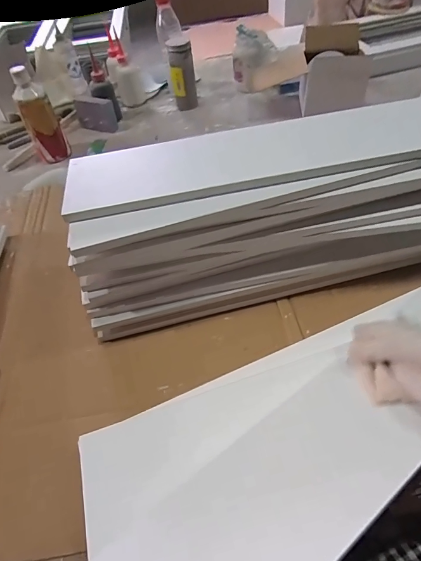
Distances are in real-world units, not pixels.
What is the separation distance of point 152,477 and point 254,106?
87.3 centimetres

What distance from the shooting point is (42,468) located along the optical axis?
1.256 ft

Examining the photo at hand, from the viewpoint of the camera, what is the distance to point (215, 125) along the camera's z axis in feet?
2.909

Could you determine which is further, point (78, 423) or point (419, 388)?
point (78, 423)

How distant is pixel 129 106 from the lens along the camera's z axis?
3.333 ft

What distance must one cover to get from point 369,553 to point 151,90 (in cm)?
114.8

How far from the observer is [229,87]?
103.2cm

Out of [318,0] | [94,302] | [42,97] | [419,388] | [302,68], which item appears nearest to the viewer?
[419,388]

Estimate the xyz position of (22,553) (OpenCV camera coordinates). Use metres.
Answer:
(-0.181, 0.263, 0.353)

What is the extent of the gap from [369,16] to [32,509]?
1.545 metres

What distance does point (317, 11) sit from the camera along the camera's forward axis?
134.8 centimetres

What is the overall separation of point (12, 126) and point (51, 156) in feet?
0.749

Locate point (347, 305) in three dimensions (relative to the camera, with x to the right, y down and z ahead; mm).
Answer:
(188, 34, 503)

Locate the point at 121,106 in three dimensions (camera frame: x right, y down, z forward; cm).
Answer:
(-24.8, -48.6, 102.1)

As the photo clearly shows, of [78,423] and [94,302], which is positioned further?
[94,302]

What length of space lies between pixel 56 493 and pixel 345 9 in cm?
158.1

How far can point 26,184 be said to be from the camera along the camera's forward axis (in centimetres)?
79.7

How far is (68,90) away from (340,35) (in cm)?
72.0

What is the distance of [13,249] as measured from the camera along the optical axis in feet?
2.115

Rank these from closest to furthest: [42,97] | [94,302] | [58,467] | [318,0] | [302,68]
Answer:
[58,467] < [94,302] < [42,97] < [302,68] < [318,0]

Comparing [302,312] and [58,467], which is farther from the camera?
[302,312]

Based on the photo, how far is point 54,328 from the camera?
21.21 inches

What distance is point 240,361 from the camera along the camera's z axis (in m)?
0.464
